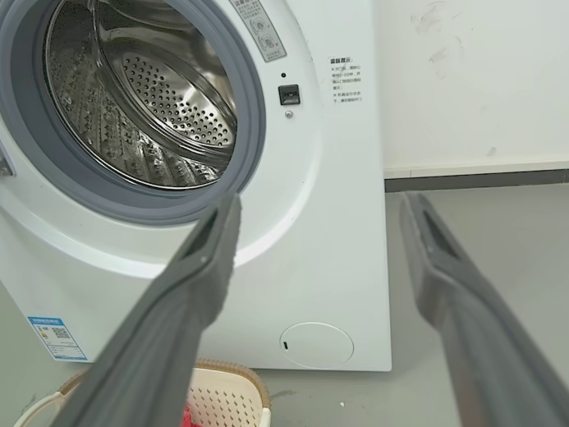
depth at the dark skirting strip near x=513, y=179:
1.062 meters.
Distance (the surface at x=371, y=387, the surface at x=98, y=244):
0.486 meters.
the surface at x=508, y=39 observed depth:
0.882 meters.
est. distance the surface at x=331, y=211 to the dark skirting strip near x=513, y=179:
0.800 meters.
